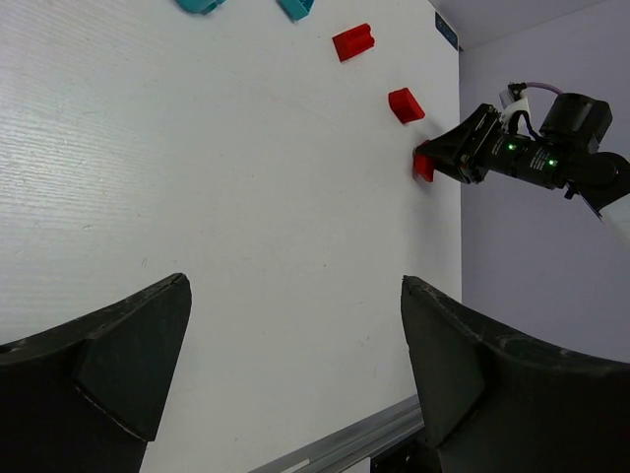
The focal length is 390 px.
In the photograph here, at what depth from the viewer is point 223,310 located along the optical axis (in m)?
0.360

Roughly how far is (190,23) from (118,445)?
0.352 metres

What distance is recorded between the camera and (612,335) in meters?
0.656

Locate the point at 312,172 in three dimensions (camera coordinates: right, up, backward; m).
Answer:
(0.006, 0.079, -0.456)

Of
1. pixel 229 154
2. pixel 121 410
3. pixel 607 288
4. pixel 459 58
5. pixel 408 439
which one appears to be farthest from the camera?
pixel 459 58

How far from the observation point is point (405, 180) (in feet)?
2.027

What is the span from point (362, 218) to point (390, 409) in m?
0.287

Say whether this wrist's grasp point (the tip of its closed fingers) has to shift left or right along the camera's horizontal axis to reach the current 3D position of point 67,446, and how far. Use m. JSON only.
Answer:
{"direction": "left", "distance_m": 0.042}

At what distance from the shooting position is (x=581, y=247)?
2.274ft

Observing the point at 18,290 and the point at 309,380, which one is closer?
the point at 18,290

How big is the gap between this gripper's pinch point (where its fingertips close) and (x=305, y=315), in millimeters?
300

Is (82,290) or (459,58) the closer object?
(82,290)

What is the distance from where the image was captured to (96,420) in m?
0.085

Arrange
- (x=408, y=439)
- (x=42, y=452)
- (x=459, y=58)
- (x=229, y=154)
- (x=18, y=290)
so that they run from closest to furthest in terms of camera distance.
(x=42, y=452)
(x=18, y=290)
(x=229, y=154)
(x=408, y=439)
(x=459, y=58)

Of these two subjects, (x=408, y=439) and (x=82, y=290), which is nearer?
(x=82, y=290)

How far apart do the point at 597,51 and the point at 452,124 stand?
0.895 feet

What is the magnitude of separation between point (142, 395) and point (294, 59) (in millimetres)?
415

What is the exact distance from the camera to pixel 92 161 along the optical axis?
0.918 ft

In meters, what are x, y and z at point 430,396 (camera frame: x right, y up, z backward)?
(0.036, -0.046, -0.112)

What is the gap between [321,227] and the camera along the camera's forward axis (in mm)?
465

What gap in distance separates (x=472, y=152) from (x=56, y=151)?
516 mm

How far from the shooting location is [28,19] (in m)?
0.253

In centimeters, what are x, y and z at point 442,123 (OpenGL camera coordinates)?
(25.7, 22.2, -73.4)

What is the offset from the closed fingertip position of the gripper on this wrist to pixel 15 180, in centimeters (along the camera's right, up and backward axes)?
(-18.3, 5.5, -9.6)

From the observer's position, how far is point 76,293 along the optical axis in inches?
10.62

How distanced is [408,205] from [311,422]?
0.358 m

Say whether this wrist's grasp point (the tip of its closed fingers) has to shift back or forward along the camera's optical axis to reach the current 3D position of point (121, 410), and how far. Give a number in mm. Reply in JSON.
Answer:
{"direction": "back", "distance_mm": 53}
